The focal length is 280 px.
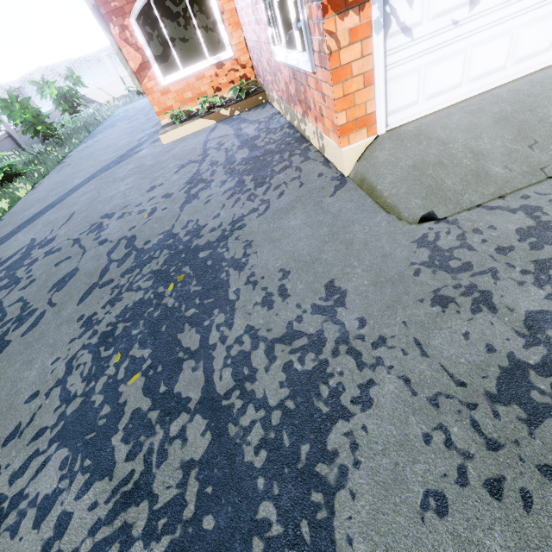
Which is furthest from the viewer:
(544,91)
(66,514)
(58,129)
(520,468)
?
(58,129)

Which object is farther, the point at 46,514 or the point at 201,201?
the point at 201,201

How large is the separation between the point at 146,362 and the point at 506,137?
3.86 meters

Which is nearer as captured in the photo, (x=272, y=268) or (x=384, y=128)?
(x=272, y=268)

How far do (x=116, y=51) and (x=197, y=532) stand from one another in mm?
22496

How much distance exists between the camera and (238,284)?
2.61m

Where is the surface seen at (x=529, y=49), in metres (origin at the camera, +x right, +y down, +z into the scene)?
(2.71, -2.43, 2.96)

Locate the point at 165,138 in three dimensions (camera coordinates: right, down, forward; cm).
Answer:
(-285, -354, 709)

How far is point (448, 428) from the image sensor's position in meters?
1.39

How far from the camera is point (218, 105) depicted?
7262 mm

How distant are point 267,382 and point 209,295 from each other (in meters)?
1.10

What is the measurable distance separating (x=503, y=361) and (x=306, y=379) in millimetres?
1104

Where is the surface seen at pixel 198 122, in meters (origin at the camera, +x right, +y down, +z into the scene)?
(-1.96, -3.91, 7.02)

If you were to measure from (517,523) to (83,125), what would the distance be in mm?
19341

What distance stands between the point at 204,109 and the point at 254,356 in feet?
24.9

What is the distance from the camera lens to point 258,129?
566 cm

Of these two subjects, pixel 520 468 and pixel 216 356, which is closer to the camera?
pixel 520 468

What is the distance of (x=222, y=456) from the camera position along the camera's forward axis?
63.7 inches

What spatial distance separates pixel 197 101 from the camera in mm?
7543

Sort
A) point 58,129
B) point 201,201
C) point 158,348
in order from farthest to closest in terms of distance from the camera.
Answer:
point 58,129
point 201,201
point 158,348

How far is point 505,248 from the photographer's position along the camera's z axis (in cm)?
200

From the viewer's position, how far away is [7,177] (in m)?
9.39

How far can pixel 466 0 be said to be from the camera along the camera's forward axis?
8.43 ft
